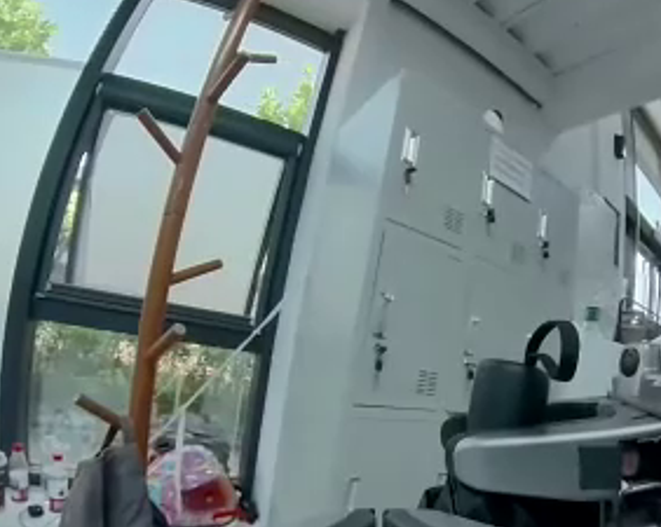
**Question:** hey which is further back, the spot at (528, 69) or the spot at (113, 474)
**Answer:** The spot at (528, 69) is more distant.

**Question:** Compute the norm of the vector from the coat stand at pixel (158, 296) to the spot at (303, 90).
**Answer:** Around 1.49m, point to point.

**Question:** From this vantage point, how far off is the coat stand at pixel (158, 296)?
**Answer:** 0.48m.

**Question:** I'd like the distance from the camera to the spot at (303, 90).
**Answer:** Maybe 1.68m.

